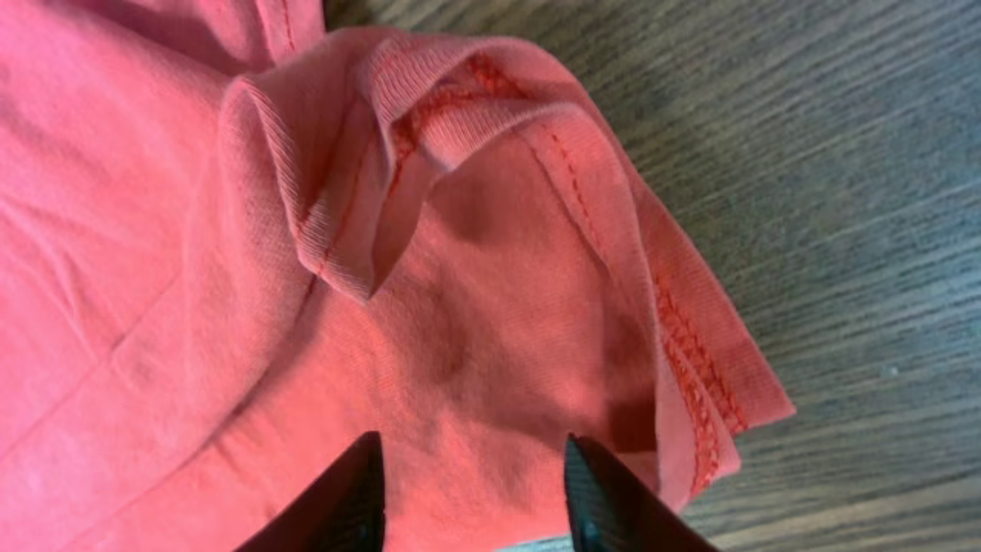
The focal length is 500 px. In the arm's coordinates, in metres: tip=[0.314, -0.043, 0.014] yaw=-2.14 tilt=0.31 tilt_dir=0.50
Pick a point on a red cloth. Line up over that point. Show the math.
Red cloth: pixel (345, 243)
Where the gripper would land: (512, 396)
Gap right in the picture: about -0.027 m
Gap up in the picture: about 0.040 m
Picture right, in the arm's axes = (cos(yaw), sin(yaw)) = (cos(-2.14), sin(-2.14)) = (-0.539, -0.842)
Picture up, in the arm's axes = (-sin(yaw), cos(yaw)) = (0.842, -0.539)
Move = gap right * picture right + gap up * picture up = -0.027 * (-0.539, -0.842) + 0.040 * (0.842, -0.539) = (0.048, 0.001) m
Target = tip + move = (0.314, -0.043) + (0.048, 0.001) = (0.362, -0.042) m
Length of the move = sqrt(0.048^2 + 0.001^2) = 0.048 m
Lined up already (within 0.02 m)? 0.048 >= 0.02, so no
